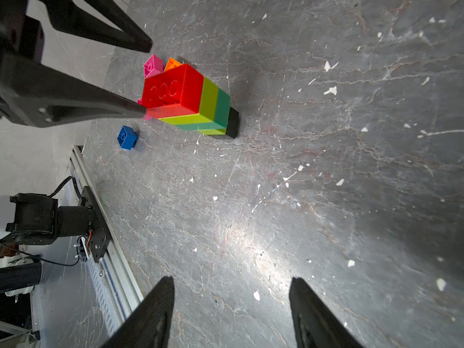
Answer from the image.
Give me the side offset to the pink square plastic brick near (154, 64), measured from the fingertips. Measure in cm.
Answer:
14.6 cm left
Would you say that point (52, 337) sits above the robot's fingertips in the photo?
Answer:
no
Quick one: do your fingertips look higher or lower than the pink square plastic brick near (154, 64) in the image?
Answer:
lower
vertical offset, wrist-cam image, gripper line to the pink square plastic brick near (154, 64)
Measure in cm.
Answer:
9.6 cm up
